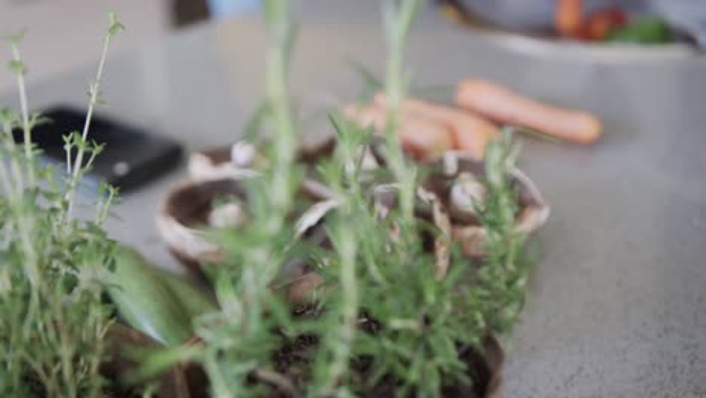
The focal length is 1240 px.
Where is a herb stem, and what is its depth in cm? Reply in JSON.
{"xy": [86, 125], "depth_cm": 65.0}
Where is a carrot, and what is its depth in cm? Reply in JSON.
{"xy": [527, 112], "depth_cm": 105.9}
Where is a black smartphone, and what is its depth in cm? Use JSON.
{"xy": [118, 150], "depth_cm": 98.3}
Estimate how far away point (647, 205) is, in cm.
94.0
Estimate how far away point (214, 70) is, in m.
1.221
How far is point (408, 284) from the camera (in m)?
0.585
